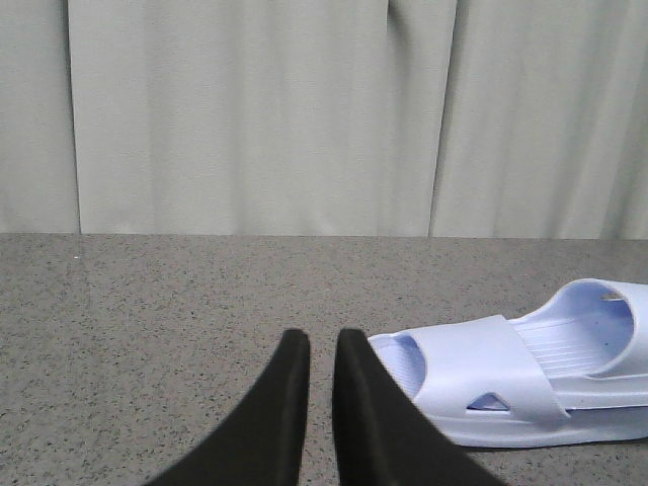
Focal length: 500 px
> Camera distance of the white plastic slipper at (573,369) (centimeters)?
About 35.1cm
